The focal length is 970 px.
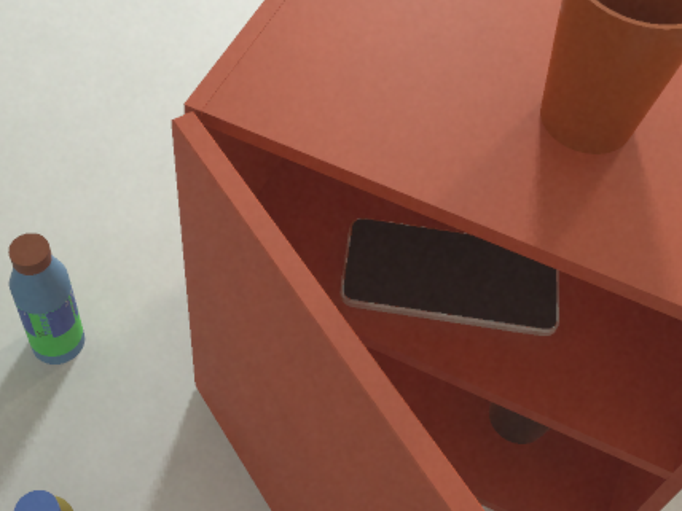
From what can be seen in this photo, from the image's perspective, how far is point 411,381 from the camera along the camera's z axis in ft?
2.756

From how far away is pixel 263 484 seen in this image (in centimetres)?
75.9

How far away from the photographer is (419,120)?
0.562m

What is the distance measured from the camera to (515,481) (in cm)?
79.8

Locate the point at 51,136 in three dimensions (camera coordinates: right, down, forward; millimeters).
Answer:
(-292, -121, 972)

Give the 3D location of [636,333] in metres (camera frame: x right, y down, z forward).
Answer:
(0.208, 0.055, 0.689)

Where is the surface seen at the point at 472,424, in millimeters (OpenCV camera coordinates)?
(110, 141, 823)

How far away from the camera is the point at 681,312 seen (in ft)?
1.670

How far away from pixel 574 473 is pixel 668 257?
0.335 metres

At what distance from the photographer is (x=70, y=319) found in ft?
2.607

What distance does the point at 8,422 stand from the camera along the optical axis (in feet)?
2.630

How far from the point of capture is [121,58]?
40.90 inches

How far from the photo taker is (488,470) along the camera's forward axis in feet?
2.629
